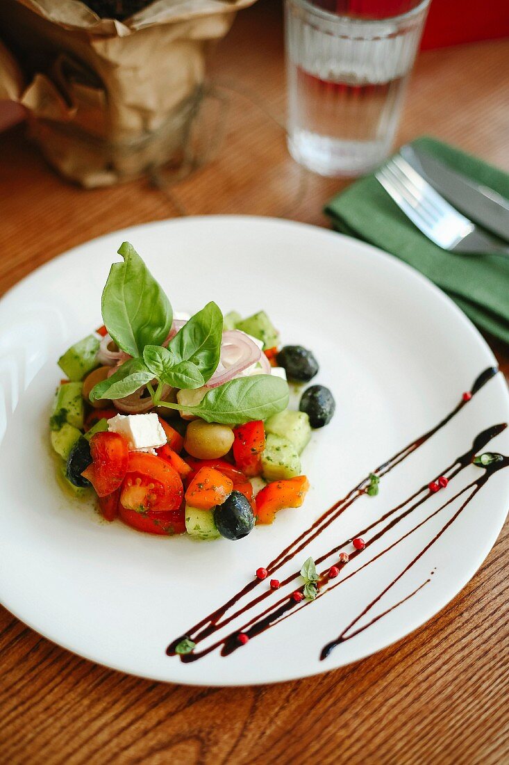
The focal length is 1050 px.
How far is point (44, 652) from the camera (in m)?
0.474
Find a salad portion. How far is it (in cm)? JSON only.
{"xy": [182, 414], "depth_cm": 51.1}
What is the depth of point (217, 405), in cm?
49.7
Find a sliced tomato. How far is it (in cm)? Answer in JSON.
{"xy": [154, 521], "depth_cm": 49.7}
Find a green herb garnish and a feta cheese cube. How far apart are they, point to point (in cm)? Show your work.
Green herb garnish: at (182, 353), depth ≈ 50.0 cm
Feta cheese cube: at (139, 430), depth ≈ 48.8 cm
Difference across the image ≈ 4.1 cm
Depth difference = 50.0 − 48.8 = 1.2 cm
Straight-line distance = √(difference across the image² + depth difference²) = √(4.1² + 1.2²) = 4.3 cm
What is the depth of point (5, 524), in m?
0.494
